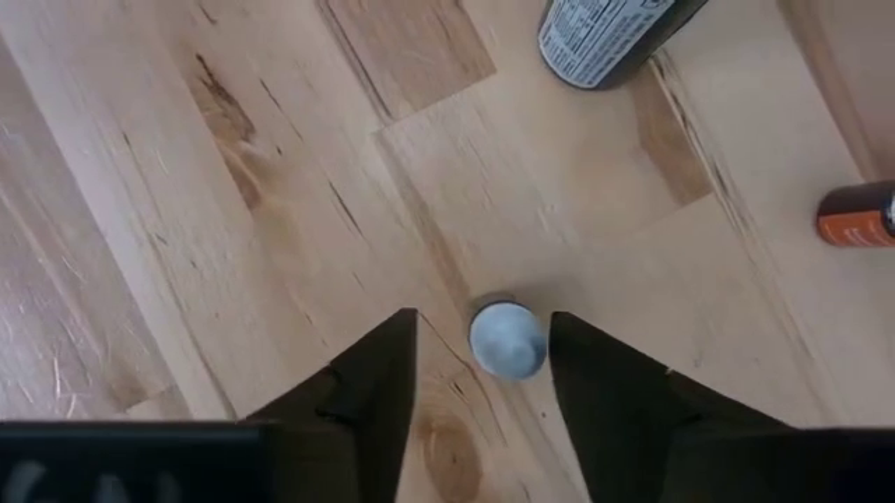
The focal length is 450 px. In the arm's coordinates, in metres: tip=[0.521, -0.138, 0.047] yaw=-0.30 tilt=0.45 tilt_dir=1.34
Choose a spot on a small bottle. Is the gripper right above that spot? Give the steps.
Small bottle: at (505, 340)
Spot straight below the gripper: (492, 334)
Gap right in the picture ≈ 0.002 m
Gap up in the picture ≈ 0.000 m
Picture right, in the arm's axes = (cos(yaw), sin(yaw)) = (cos(-0.30), sin(-0.30)) = (0.955, -0.296)
Picture up, in the arm's axes = (-sin(yaw), cos(yaw)) = (0.296, 0.955)
Move = gap right × picture right + gap up × picture up = 0.002 × (0.955, -0.296) + 0.000 × (0.296, 0.955) = (0.002, -0.001) m
Target = tip + move = (0.521, -0.138) + (0.002, -0.001) = (0.523, -0.139) m
Length of the move = √(0.002² + (-0.001)²) = 0.002 m
Lined up (within 0.02 m)? 0.002 < 0.02, so yes
